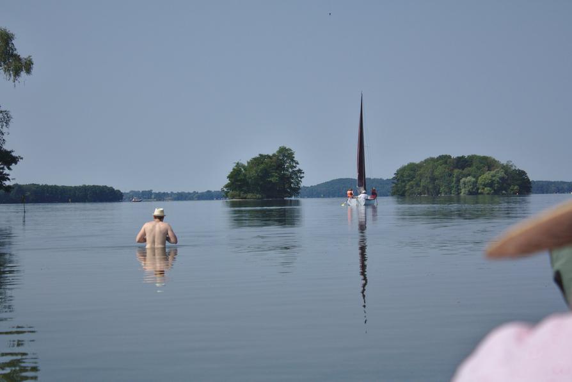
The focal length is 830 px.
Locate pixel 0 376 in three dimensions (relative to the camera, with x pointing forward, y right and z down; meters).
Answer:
(8.55, -2.93, 1.90)

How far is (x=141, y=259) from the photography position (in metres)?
24.5

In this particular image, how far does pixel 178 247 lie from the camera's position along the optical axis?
98.5 ft

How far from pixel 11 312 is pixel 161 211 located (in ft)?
32.3

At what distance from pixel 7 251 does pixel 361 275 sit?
15.9 meters

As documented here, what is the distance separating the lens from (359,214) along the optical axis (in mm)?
70000

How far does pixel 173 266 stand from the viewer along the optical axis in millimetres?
21766

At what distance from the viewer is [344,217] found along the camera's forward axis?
210 feet

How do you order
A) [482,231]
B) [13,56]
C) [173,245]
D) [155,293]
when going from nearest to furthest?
[155,293], [173,245], [482,231], [13,56]

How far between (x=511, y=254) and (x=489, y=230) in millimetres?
36401

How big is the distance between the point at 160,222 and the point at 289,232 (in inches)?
625

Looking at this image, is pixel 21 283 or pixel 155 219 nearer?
pixel 21 283

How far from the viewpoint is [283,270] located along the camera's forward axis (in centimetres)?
2011

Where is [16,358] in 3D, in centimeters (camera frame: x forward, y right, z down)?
(945, -305, 189)

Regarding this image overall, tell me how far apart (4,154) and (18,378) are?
59210 millimetres

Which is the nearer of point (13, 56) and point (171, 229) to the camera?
point (171, 229)

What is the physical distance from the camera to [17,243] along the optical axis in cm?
3425

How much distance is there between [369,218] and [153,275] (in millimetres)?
39442

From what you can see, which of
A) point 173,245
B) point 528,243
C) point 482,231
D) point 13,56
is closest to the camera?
point 528,243

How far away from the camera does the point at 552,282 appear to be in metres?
16.3

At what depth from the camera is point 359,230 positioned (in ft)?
135

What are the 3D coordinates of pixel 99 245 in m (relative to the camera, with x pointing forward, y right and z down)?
(32.47, -7.26, 2.10)

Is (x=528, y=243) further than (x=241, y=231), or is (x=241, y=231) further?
(x=241, y=231)
